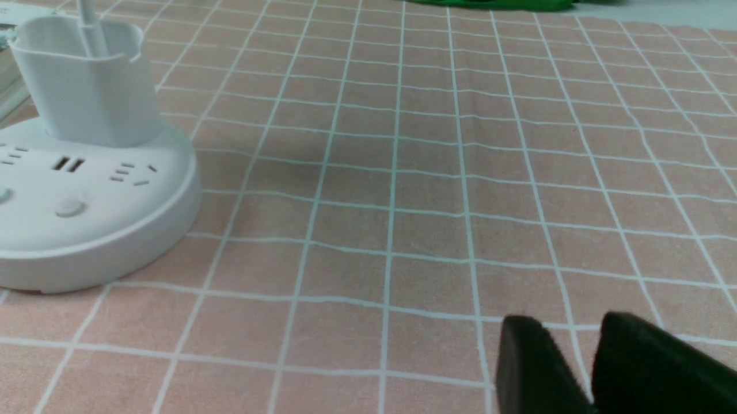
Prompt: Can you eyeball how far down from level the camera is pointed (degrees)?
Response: around 42 deg

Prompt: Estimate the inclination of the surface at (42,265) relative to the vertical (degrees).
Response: around 8 deg

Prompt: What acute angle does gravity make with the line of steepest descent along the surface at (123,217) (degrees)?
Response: around 74 deg

